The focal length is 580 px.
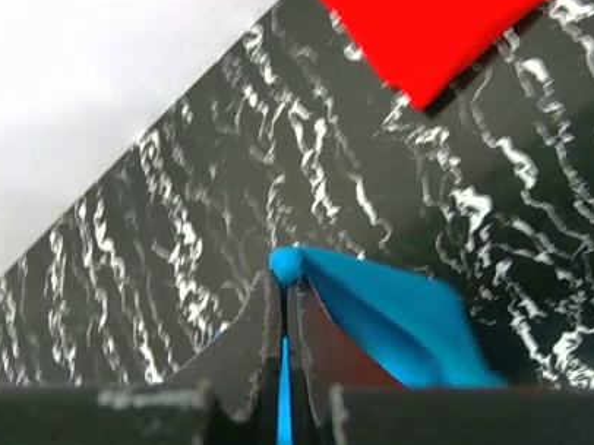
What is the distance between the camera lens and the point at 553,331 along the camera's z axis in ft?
1.52

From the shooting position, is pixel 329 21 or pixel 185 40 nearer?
pixel 329 21

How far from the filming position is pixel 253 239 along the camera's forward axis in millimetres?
658

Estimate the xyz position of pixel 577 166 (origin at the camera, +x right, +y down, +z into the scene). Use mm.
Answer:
(230, -46, 470)

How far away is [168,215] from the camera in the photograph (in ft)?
2.46

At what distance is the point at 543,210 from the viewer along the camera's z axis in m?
0.48

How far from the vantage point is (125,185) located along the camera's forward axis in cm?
81.2

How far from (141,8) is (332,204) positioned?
0.997 ft

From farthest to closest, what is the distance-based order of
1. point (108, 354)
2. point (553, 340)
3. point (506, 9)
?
point (108, 354) > point (506, 9) > point (553, 340)

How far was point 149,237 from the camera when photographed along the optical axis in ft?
2.50

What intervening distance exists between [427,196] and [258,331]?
1.510 feet

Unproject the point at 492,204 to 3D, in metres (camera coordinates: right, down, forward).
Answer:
(0.172, -0.016, 0.506)

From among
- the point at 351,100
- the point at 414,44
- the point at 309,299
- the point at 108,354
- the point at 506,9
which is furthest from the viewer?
the point at 108,354

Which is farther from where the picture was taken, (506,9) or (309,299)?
(506,9)

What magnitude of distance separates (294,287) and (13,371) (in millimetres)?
920

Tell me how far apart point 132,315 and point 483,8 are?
0.56 m

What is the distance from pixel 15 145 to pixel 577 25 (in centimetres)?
65.1

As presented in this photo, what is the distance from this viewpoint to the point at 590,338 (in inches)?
17.55

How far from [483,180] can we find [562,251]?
91 millimetres

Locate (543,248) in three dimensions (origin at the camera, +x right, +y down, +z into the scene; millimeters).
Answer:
(204, 21, 476)

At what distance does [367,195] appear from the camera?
22.85 inches

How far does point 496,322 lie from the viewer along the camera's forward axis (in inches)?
19.25

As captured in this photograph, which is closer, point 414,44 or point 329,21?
point 414,44
